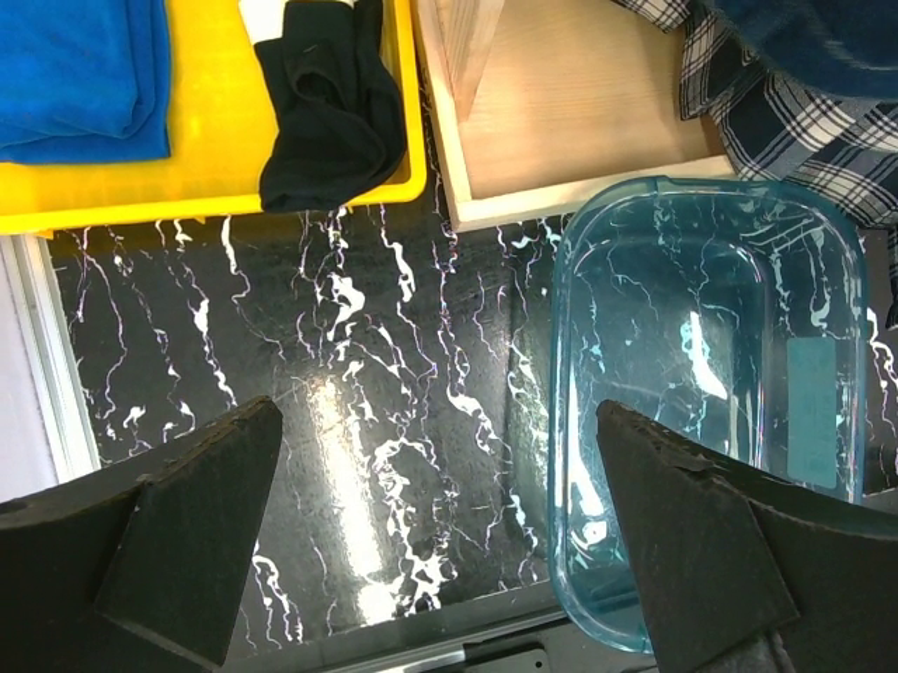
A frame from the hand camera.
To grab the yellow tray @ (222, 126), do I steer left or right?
left
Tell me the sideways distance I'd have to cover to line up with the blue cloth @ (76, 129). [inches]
11.4 inches to the left
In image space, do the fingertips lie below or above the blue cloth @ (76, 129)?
below
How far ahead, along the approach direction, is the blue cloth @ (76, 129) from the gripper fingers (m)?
roughly 0.311 metres
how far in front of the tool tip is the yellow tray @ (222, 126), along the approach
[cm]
roughly 35.5 centimetres
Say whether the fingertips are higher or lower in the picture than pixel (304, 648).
higher
